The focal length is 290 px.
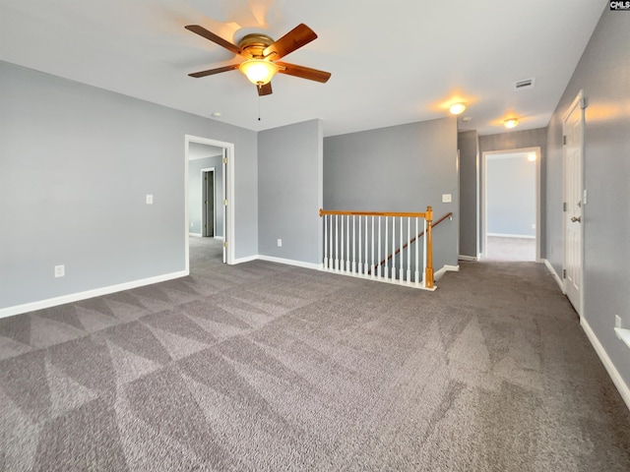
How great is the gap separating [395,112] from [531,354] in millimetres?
3519

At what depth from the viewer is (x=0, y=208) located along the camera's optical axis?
2.71 metres

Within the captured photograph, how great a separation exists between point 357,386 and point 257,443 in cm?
65

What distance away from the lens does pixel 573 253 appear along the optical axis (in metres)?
2.97

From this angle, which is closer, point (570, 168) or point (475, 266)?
point (570, 168)

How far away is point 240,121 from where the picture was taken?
4.72 metres

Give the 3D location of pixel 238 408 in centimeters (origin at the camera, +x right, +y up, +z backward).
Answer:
(-40, -90, -150)

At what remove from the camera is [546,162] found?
5082mm

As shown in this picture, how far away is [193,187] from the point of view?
9328 millimetres

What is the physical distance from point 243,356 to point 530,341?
85.4 inches

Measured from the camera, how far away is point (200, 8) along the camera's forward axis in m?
2.01

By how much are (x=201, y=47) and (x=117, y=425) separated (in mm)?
2738

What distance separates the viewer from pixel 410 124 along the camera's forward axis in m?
4.88

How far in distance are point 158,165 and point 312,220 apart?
7.69 feet

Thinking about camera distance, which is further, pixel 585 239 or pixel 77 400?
pixel 585 239

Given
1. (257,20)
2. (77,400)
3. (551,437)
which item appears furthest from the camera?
(257,20)

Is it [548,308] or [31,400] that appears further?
[548,308]

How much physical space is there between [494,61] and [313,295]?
2976 millimetres

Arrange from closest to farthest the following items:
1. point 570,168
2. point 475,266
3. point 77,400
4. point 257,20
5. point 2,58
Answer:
point 77,400, point 257,20, point 2,58, point 570,168, point 475,266

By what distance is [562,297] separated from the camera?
10.8 feet

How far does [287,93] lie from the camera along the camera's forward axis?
352 cm

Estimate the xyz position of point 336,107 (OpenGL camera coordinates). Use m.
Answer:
(0.30, 1.80, -4.06)

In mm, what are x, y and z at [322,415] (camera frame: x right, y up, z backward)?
(37, -904, -1458)
